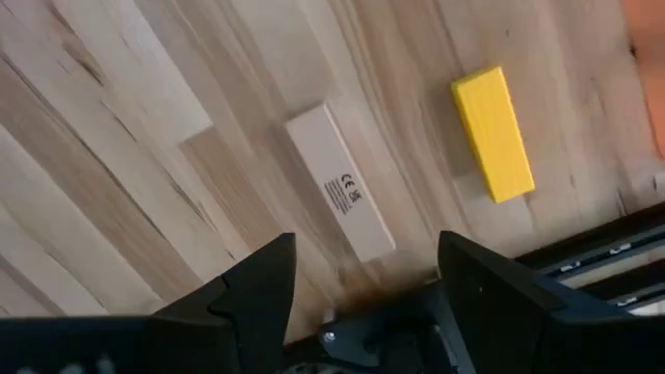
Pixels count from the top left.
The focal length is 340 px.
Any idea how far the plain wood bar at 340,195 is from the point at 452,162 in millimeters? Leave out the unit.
85
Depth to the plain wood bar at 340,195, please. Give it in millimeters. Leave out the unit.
252
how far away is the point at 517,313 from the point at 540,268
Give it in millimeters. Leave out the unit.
235
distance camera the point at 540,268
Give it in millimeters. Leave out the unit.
263
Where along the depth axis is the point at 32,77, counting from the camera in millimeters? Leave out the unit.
220
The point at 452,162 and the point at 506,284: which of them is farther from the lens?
point at 452,162
